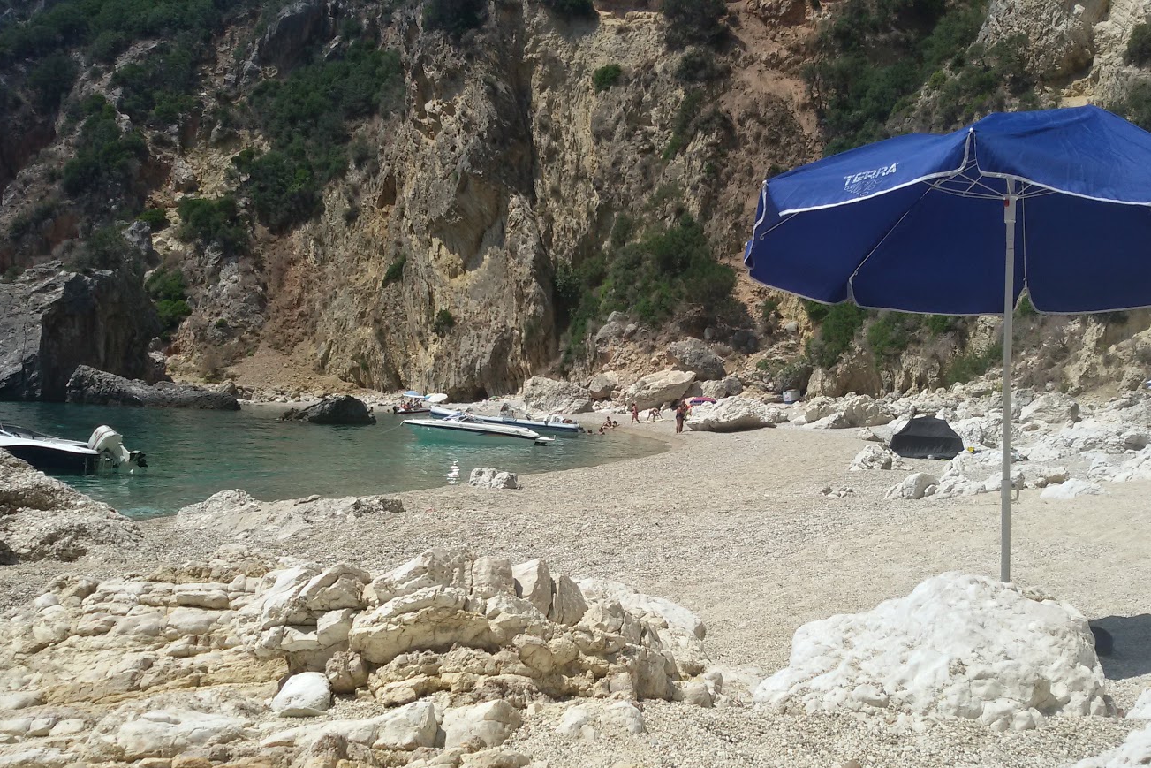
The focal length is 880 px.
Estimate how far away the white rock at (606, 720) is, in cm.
305.7
